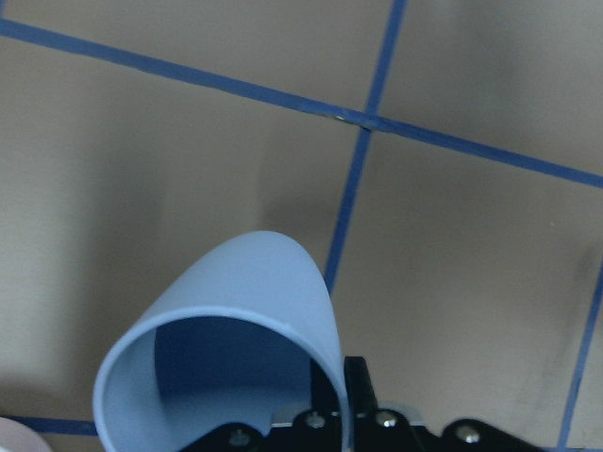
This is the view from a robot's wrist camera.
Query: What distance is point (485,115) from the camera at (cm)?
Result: It's roughly 34.1 cm from the lens.
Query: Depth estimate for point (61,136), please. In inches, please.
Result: About 10.9 in.
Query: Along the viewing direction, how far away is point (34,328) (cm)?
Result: The depth is 28.6 cm.
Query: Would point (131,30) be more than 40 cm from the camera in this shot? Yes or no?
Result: No
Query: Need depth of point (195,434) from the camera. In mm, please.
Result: About 183 mm.
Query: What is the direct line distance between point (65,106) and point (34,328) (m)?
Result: 0.143 m
